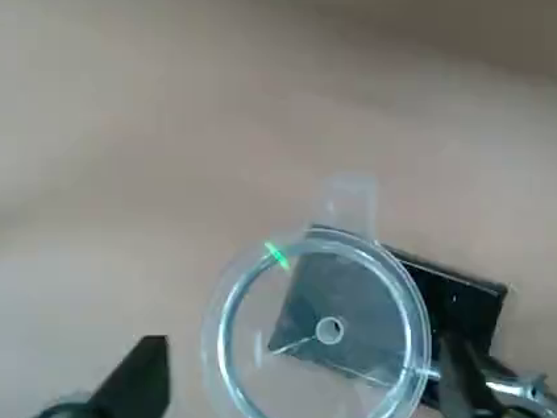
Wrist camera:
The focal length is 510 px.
For this image, determine the depth of the spot at pixel (362,220).
53.5cm
The spot at pixel (138,91) is how far from the spot at pixel (518,30)?
44.2cm
I want to know how far the spot at pixel (55,118) is from the camera.
62.6cm
